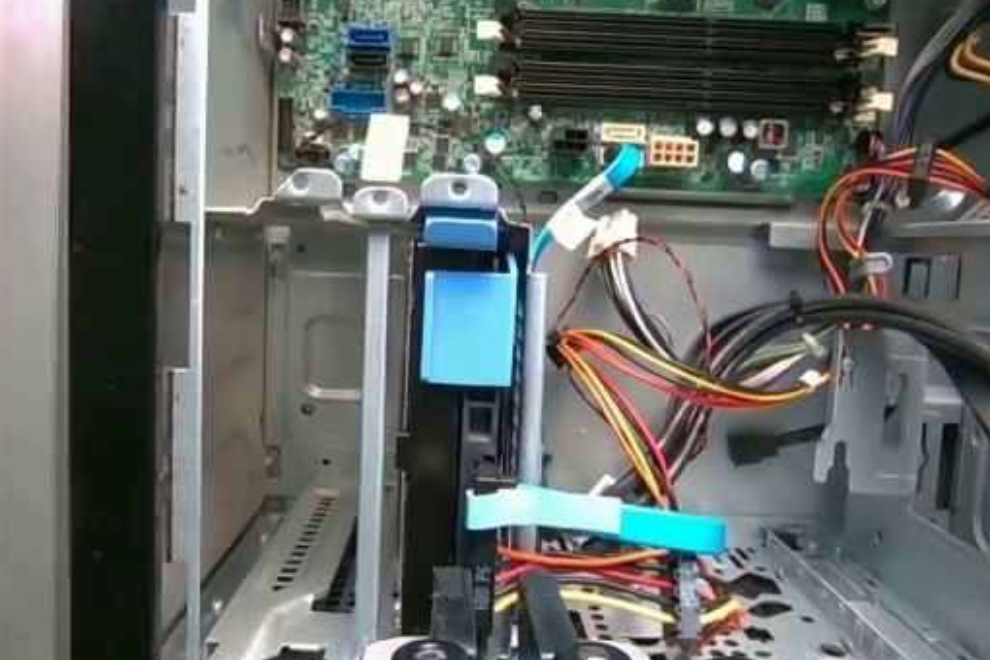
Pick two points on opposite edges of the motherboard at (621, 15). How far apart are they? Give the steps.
Real size ≈ 24.1 cm
Edge pixels: (276, 15), (886, 15)
Apparent size = 886 − 276 = 610 px
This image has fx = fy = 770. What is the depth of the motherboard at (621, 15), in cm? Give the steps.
Distance = focal length × real size / apparent size = 770 × 24.1 / 610 = 30.4 cm
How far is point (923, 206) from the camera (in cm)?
27.7
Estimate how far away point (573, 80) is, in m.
0.302
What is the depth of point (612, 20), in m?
0.300
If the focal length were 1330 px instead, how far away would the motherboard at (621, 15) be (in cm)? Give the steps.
Distance = focal length × real size / apparent size = 1330 × 24.1 / 610 = 52.5 cm
